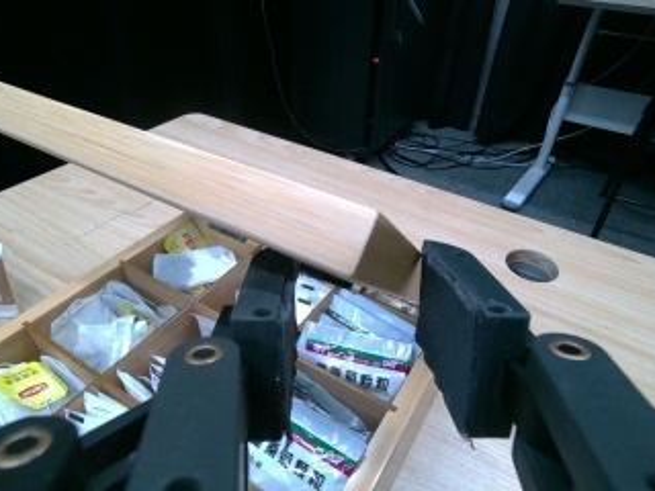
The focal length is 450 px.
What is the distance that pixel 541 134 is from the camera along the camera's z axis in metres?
2.188

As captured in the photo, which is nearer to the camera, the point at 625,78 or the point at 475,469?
the point at 475,469

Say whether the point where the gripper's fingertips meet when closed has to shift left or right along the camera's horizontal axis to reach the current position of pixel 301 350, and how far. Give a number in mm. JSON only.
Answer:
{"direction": "left", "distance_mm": 22}

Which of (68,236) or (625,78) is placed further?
(625,78)

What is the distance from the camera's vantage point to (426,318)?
0.093m

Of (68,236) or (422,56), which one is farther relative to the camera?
(422,56)

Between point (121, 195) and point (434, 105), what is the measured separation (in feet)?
6.818

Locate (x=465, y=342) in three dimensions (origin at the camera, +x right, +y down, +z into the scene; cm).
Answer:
(2.3, 1.6, 7.5)

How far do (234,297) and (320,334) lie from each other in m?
0.072

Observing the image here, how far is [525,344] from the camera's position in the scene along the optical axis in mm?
71

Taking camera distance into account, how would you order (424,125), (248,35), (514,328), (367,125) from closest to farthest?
1. (514,328)
2. (248,35)
3. (367,125)
4. (424,125)

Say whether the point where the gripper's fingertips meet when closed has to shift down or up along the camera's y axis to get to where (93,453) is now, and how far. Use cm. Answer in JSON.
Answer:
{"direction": "down", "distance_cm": 2.1}

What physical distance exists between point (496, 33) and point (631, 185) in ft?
2.970

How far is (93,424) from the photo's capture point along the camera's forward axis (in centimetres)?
21.2

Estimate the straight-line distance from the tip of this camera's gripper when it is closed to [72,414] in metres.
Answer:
0.185

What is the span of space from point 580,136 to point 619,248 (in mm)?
1878

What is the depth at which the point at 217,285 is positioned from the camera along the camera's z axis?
0.295 meters

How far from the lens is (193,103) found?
1507 millimetres

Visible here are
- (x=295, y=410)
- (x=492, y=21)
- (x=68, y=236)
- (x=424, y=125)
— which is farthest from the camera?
(x=424, y=125)

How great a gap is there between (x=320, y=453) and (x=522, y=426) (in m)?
0.155

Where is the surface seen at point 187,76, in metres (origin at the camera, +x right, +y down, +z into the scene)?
(-0.458, -0.551, 1.440)

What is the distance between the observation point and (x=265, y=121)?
1780 mm

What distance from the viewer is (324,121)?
6.139ft

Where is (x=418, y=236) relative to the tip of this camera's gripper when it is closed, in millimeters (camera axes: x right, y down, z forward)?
(88, -16, 356)

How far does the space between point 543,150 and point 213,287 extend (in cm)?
192.4

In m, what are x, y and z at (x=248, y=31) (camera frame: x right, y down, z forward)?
(-0.272, -0.738, 1.523)

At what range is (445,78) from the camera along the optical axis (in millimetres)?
2220
